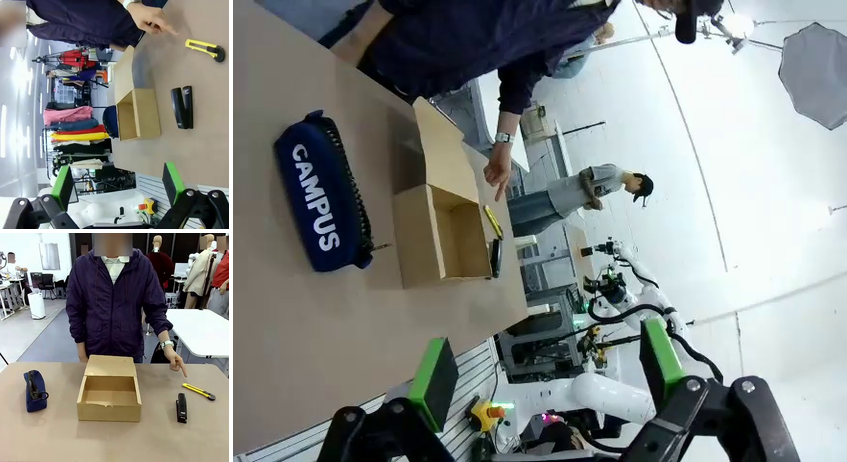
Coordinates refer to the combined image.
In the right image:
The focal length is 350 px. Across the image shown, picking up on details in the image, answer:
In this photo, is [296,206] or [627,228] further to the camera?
[627,228]

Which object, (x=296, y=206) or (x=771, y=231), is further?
(x=771, y=231)

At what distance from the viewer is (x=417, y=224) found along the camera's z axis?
616 mm

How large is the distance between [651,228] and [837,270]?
2600 millimetres

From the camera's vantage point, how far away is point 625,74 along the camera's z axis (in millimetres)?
4319

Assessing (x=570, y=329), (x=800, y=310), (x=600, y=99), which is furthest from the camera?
(x=600, y=99)

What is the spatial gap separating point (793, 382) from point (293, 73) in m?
4.965

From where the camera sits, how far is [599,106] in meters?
4.391

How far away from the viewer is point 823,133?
10.958 feet

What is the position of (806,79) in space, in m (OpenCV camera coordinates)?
(1.482, -0.872, 1.389)

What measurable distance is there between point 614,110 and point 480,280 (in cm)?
399.3

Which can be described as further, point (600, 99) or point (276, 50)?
point (600, 99)

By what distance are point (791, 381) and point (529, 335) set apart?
3440mm

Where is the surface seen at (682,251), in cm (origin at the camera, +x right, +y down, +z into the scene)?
(172.0, 17.3, 398.1)

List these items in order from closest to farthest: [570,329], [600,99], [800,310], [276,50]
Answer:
[276,50] < [570,329] < [800,310] < [600,99]

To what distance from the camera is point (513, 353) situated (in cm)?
283.7

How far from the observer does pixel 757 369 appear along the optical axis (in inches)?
139.24

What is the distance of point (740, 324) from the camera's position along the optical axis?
3669 millimetres

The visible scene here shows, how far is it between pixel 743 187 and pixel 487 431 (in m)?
4.064

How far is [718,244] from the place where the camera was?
3.831 metres

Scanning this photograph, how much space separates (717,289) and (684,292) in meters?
0.401

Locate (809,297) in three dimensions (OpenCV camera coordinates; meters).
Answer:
(3.314, 0.744, 3.344)

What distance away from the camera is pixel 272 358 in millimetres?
307
